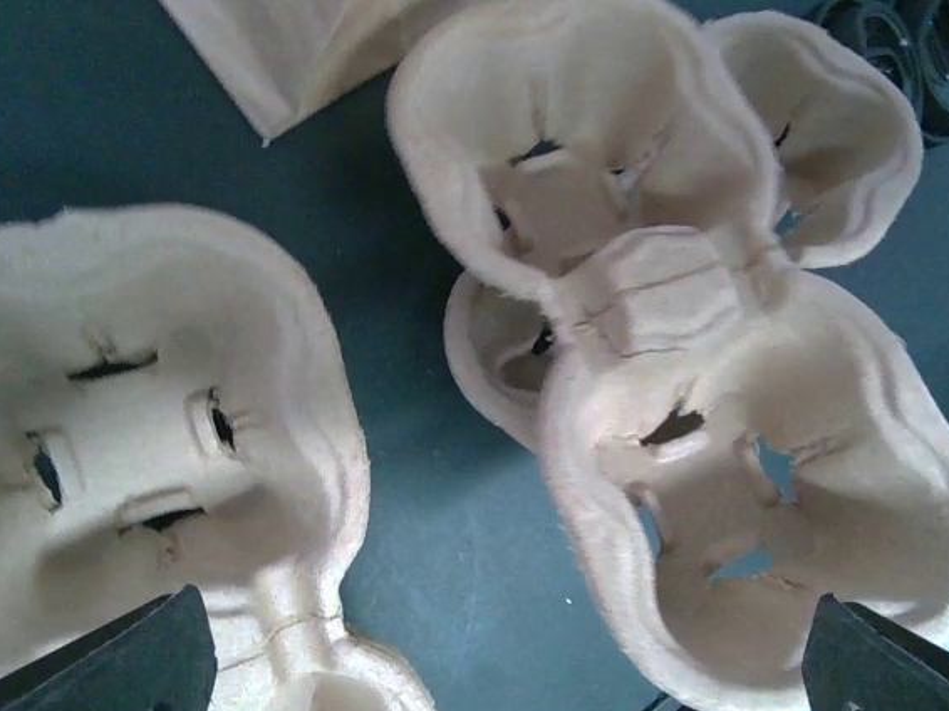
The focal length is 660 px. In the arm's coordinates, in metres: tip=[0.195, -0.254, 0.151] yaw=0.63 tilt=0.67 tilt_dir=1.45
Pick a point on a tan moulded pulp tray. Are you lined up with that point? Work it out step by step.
Tan moulded pulp tray: at (166, 436)
Where the gripper would land, going straight down: (357, 543)
Offset right in the picture ≈ -0.044 m
Offset up in the picture ≈ 0.027 m
Picture right, in the arm's axes = (cos(yaw), sin(yaw)) = (cos(0.63), sin(0.63)) = (0.808, 0.589)
Picture up, in the arm's axes = (-sin(yaw), cos(yaw)) = (-0.589, 0.808)
Move = offset right * picture right + offset up * picture up = -0.044 * (0.808, 0.589) + 0.027 * (-0.589, 0.808) = (-0.051, -0.004) m
Target = tip + move = (0.195, -0.254) + (-0.051, -0.004) = (0.144, -0.258) m
Length of the move = sqrt((-0.051)^2 + (-0.004)^2) = 0.051 m
Lined up (within 0.02 m)? 0.051 >= 0.02, so no
